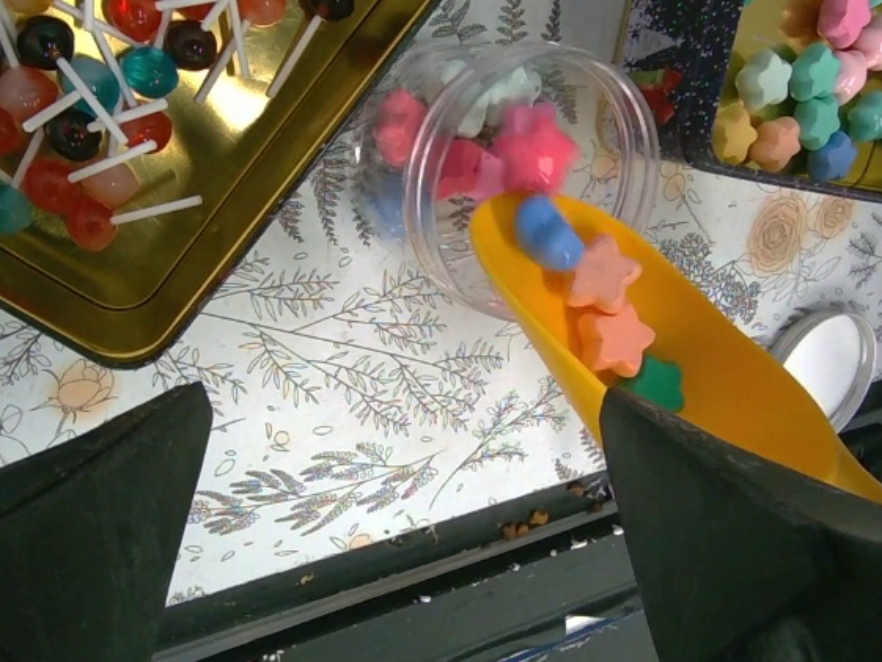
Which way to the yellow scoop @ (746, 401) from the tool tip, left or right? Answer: right
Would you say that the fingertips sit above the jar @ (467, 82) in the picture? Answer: No.
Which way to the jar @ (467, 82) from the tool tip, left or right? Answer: right
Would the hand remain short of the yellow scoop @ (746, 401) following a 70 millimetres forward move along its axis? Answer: No.
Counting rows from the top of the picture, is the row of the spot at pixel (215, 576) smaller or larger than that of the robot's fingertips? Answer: Larger.
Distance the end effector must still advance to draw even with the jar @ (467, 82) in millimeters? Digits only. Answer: 96
